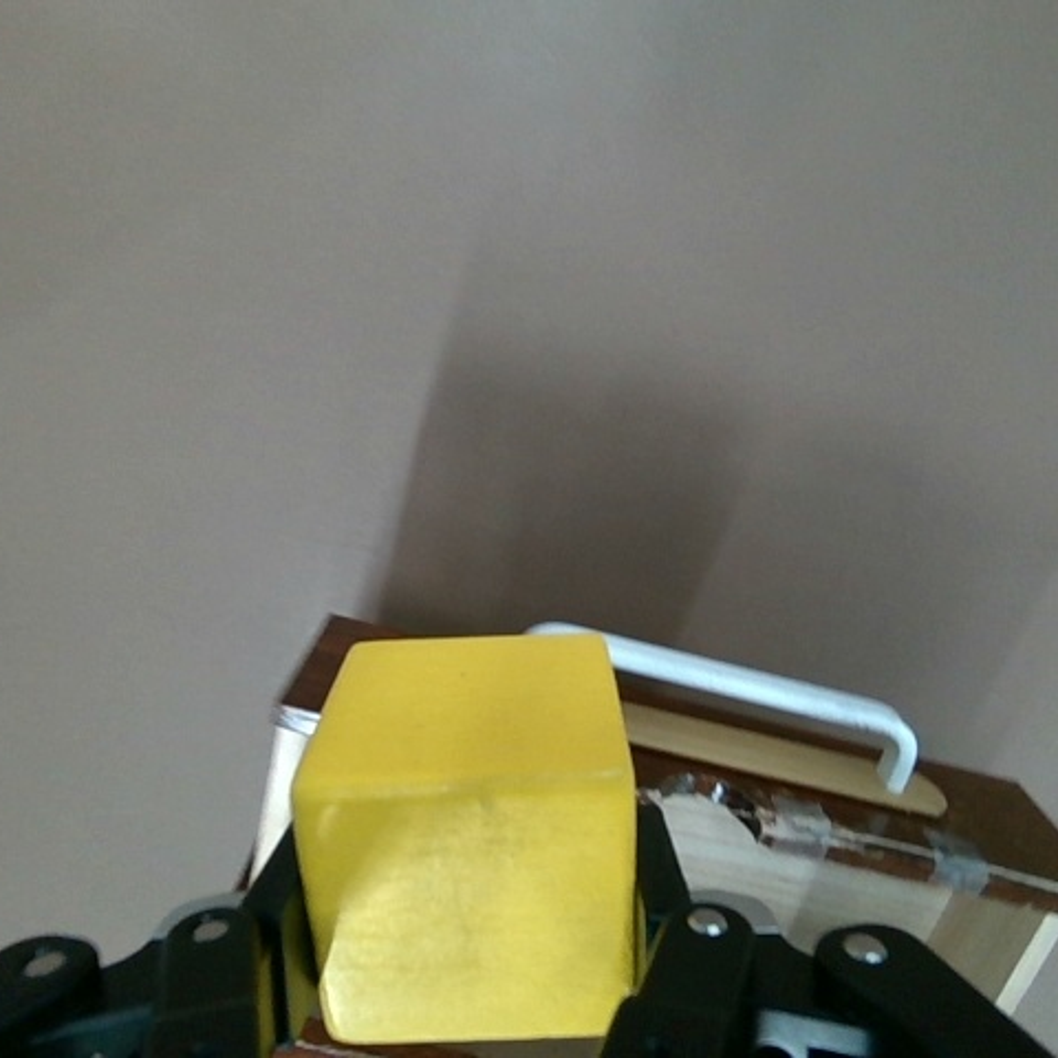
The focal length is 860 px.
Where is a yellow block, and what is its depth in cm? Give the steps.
Location: (466, 783)
Edges: (299, 843), (634, 835)
Apparent span = sqrt((634 - 299)**2 + (843 - 835)**2) = 335 px
True span ~ 4.9 cm
Distance from the camera = focal length * true span / apparent span = 860 * 4.9 / 335 = 12.6 cm
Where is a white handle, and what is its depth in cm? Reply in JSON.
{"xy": [856, 715], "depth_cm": 32.9}
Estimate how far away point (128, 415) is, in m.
0.446
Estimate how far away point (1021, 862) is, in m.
0.320
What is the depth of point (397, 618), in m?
0.485
